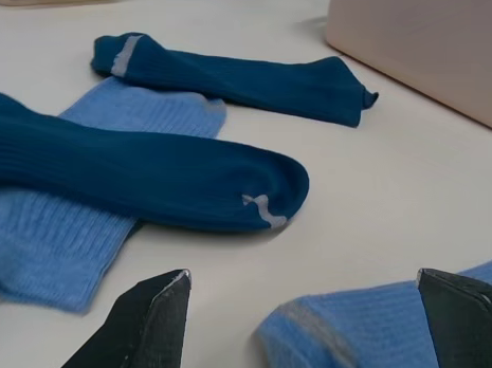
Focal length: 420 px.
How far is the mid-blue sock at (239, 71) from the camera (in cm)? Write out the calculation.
Real size ≈ 20.8 cm
Edges: (95, 44), (376, 98)
Apparent size = √((376 − 95)² + (98 − 44)²) = 286 px
Distance from the camera = focal length × real size / apparent size = 420 × 20.8 / 286 = 30.5 cm
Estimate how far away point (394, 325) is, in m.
0.164
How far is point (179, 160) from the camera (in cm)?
21.7
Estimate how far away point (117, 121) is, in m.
0.242
